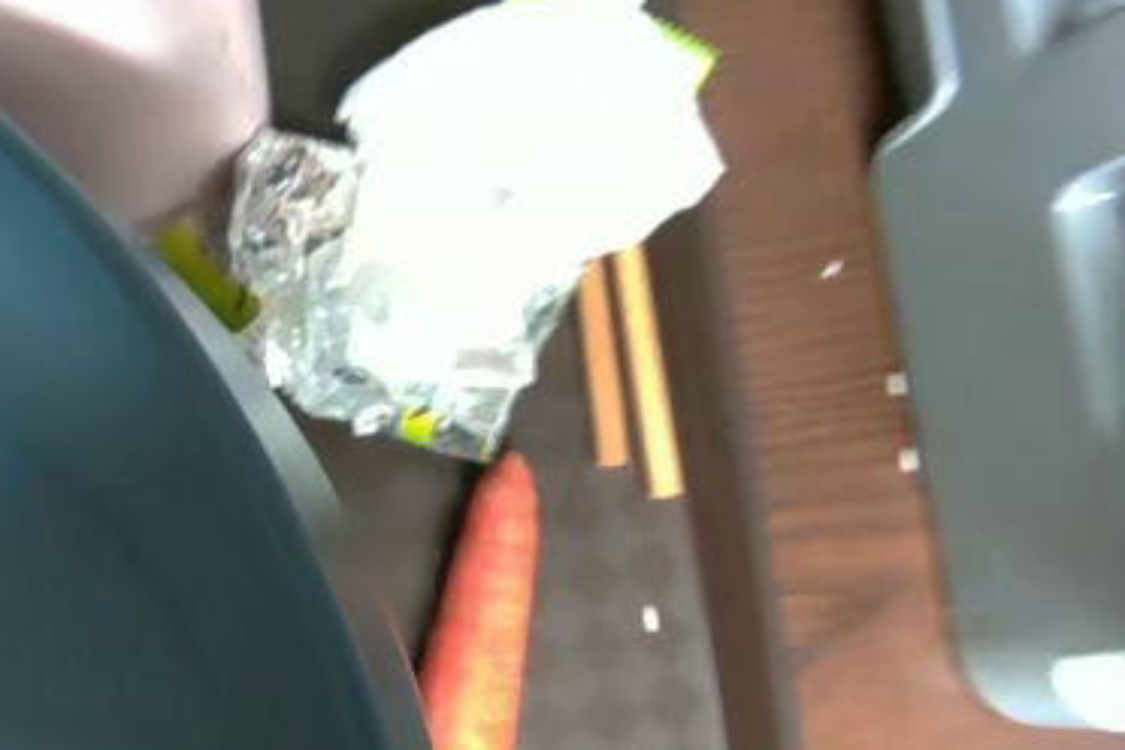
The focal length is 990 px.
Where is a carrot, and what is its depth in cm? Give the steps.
Location: (470, 672)
Edge pixels: (432, 628), (528, 641)
Span in the image = √((528 - 432)² + (641 - 628)²) = 97 px
Physical span ≈ 2.3 cm
Distance from the camera = focal length · physical span / span in the image = 990 · 2.3 / 97 = 23.5 cm
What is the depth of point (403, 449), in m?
0.247
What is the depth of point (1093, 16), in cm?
22.6
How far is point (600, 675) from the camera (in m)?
0.253
